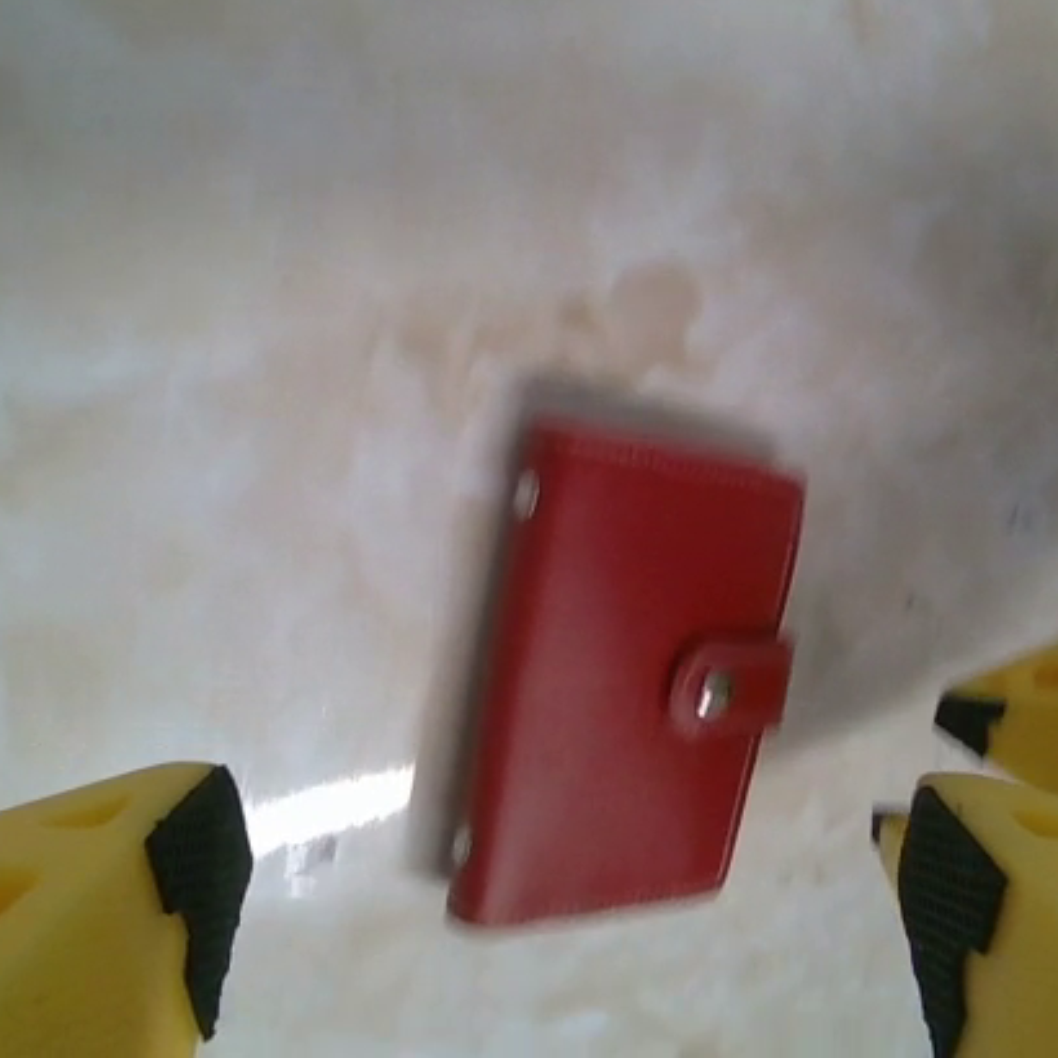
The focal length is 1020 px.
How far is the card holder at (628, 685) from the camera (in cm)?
22.4
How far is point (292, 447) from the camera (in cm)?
19.0
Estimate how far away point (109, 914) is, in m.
0.07
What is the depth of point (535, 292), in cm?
21.4
